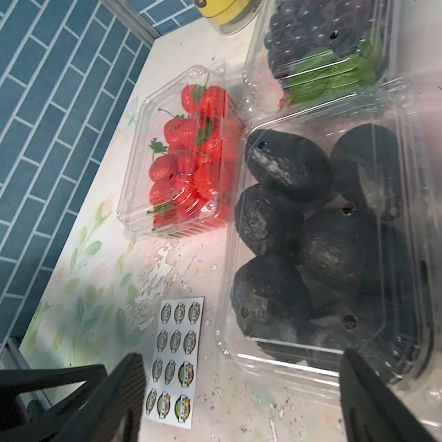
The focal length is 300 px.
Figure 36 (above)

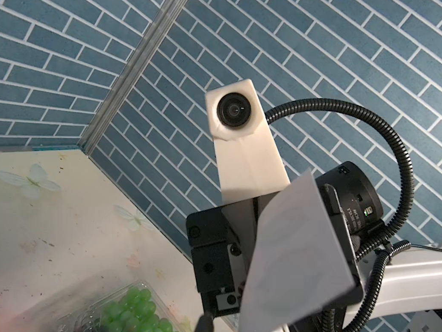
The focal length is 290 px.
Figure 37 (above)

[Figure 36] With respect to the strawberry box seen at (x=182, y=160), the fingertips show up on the right side of the frame.
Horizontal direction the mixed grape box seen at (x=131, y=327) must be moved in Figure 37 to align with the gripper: right.
